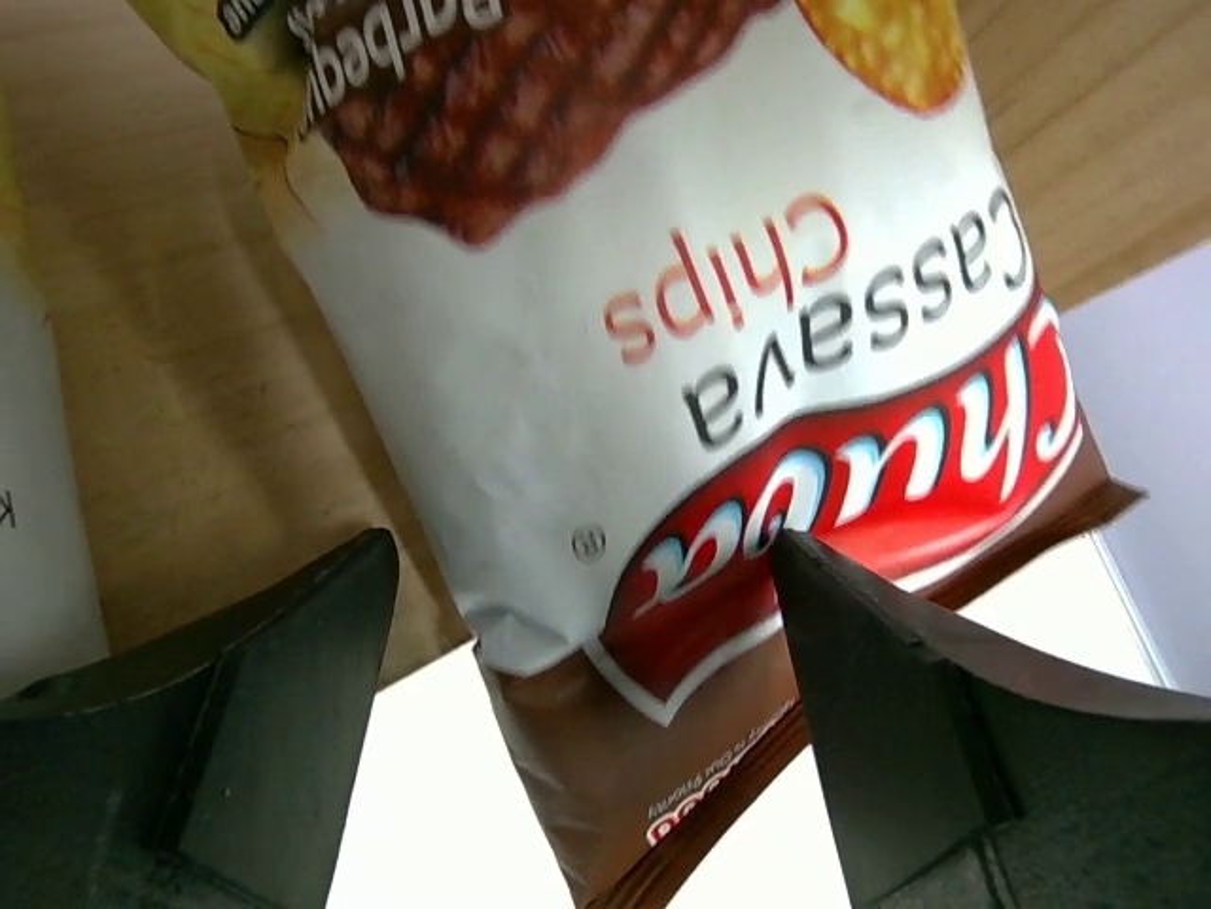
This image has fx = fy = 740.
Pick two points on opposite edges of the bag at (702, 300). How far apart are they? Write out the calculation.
True size ≈ 12.2 cm
Edge pixels: (391, 454), (994, 157)
Apparent size = √((994 - 391)² + (454 - 157)²) = 672 px
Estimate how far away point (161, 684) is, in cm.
7.4
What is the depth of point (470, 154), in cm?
10.7
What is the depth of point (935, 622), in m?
0.098
